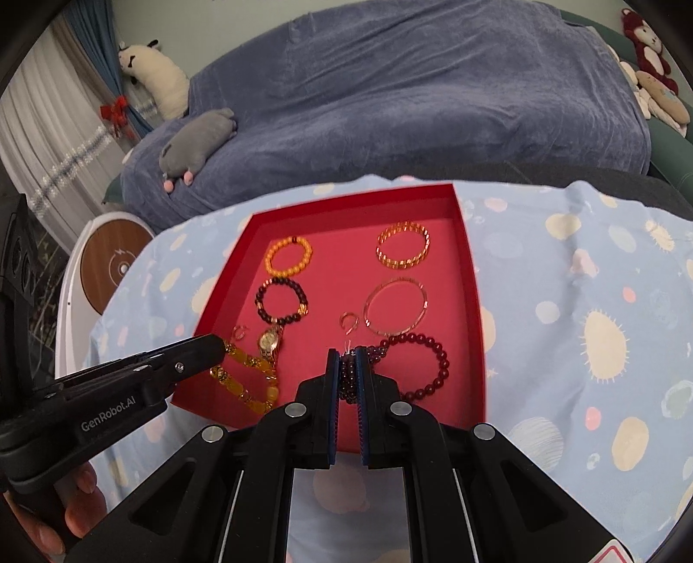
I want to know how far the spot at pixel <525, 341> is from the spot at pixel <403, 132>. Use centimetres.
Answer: 68.9 centimetres.
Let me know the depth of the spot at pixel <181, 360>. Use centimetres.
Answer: 11.4 centimetres.
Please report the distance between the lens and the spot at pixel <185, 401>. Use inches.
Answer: 7.7 inches.
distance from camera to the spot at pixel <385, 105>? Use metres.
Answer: 0.702 metres.
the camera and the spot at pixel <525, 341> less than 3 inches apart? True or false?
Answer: False.
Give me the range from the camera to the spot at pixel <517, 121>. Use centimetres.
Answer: 55.0 centimetres.
